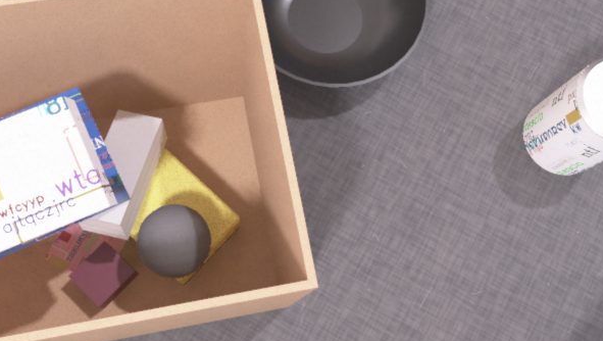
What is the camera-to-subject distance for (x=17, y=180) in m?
0.401

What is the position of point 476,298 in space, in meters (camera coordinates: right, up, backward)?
(0.155, -0.113, -0.603)

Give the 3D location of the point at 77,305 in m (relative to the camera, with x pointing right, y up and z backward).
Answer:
(-0.189, -0.114, -0.565)

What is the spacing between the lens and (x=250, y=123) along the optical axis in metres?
0.589

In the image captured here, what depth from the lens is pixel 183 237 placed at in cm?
49.4

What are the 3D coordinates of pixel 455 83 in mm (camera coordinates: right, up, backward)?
(147, 83, -652)

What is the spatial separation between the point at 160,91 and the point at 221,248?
14.5cm

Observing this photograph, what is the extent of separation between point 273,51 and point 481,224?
246 mm

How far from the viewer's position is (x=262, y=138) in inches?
19.66

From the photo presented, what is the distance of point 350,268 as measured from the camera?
1.964 ft

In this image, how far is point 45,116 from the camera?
402 mm

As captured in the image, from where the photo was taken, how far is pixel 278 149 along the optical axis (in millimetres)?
412

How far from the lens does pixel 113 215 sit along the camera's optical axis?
19.57 inches

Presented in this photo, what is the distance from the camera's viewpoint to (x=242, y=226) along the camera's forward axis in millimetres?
595
